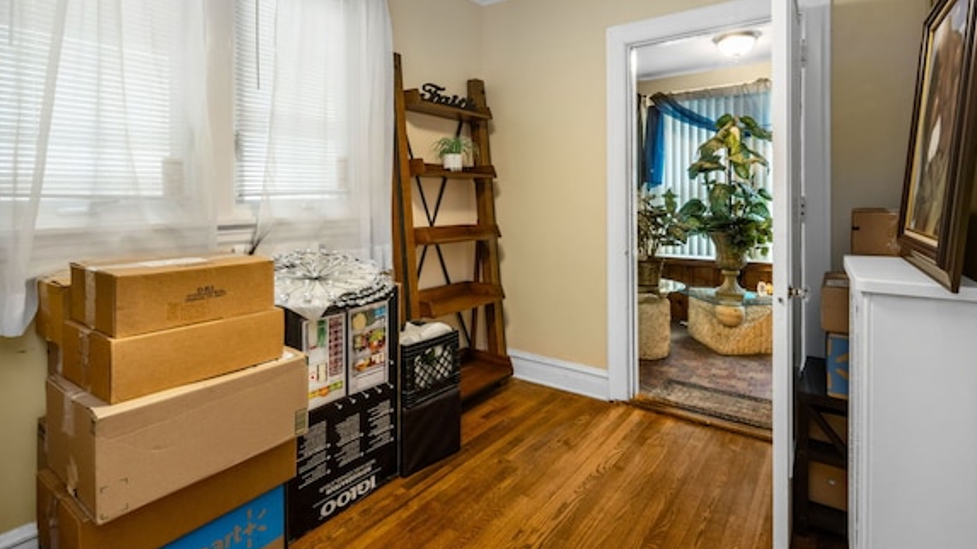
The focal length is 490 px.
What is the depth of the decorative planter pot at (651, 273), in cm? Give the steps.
Edges: (650, 256), (647, 293)
True span ≈ 31.5 cm
Apparent span = √((650 − 647)² + (293 − 256)²) = 37 px
Distance from the camera = focal length × true span / apparent span = 490 × 31.5 / 37 = 417.2 cm
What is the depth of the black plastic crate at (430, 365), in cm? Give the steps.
Edges: (457, 331), (402, 406)
True span ≈ 41.6 cm
Apparent span = √((457 − 402)² + (406 − 331)²) = 93 px
Distance from the camera = focal length × true span / apparent span = 490 × 41.6 / 93 = 219.2 cm
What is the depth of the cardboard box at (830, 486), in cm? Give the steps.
Edges: (828, 464), (828, 507)
True span ≈ 15.0 cm
Apparent span = 507 − 464 = 43 px
Distance from the camera = focal length × true span / apparent span = 490 × 15.0 / 43 = 170.9 cm
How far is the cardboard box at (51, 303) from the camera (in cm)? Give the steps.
Edges: (58, 272), (52, 344)
True span ≈ 21.8 cm
Apparent span = √((58 − 52)² + (344 − 272)²) = 72 px
Distance from the camera = focal length × true span / apparent span = 490 × 21.8 / 72 = 148.4 cm
